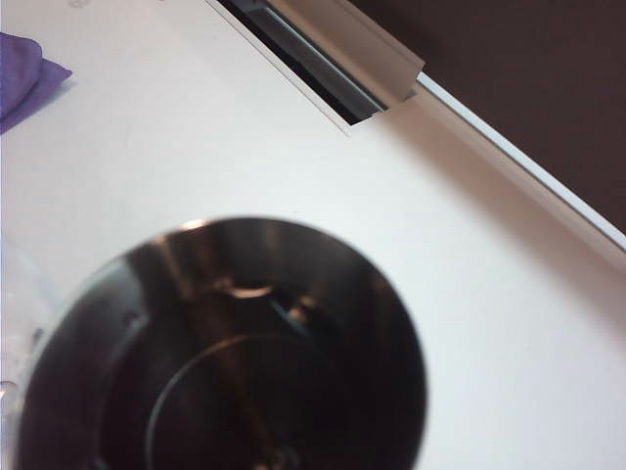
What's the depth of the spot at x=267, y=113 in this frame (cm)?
I'd say 47.9 centimeters.
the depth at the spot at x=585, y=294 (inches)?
Looks like 16.8 inches.
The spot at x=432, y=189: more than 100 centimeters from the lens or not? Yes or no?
No
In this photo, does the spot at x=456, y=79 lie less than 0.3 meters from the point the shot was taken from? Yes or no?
No
